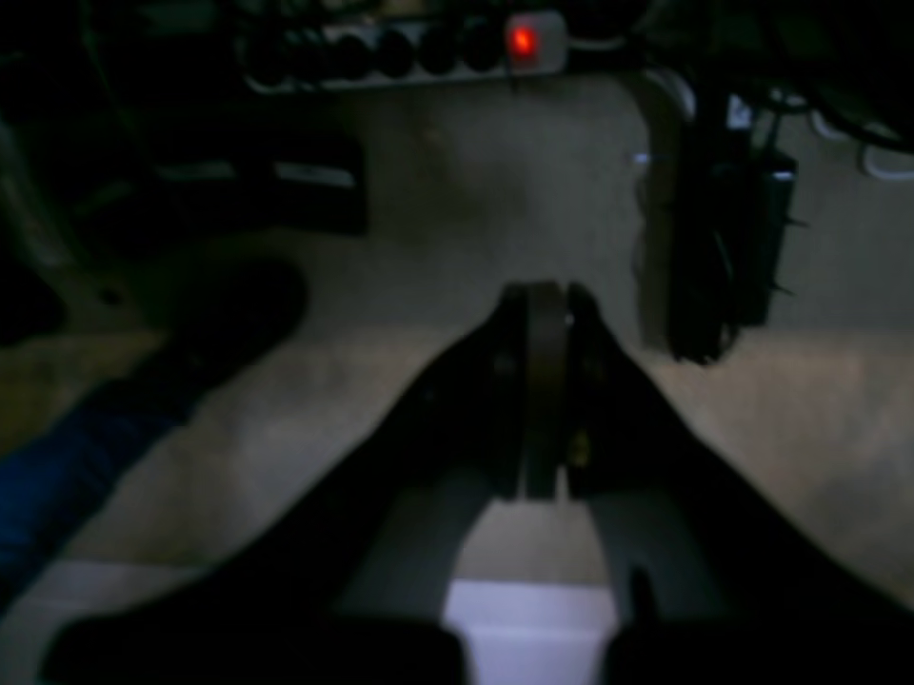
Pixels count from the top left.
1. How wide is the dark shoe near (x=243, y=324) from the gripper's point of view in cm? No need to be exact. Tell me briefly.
Approximately 10 cm.
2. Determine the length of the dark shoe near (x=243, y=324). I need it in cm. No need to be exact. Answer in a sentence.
My estimate is 20 cm.
